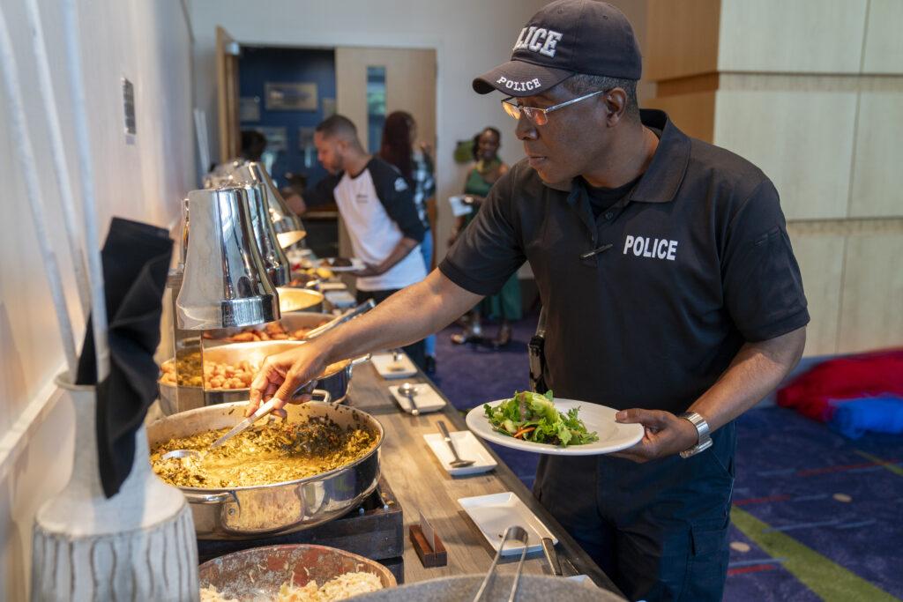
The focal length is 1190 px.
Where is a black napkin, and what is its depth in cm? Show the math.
Location: (128, 342)
Edges: (109, 496), (139, 223)
Span in pixels = √((139 − 109)² + (496 − 223)²) = 275 px
Actual span ≈ 30.8 cm
Depth = focal length × actual span / span in pixels = 1190 × 30.8 / 275 = 133.3 cm
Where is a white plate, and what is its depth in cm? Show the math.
Location: (586, 413)
Edges: (468, 427), (642, 434)
Span in pixels = √((642 − 468)² + (434 − 427)²) = 174 px
Actual span ≈ 28.1 cm
Depth = focal length × actual span / span in pixels = 1190 × 28.1 / 174 = 192.2 cm
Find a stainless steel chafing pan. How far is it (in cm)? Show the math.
Location: (273, 495)
Edges: (151, 447), (378, 478)
Span in pixels = √((378 − 151)² + (478 − 447)²) = 229 px
Actual span ≈ 32.3 cm
Depth = focal length × actual span / span in pixels = 1190 × 32.3 / 229 = 167.8 cm
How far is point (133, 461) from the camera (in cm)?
133.3
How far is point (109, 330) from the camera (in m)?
1.327
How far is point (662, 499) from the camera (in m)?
2.165
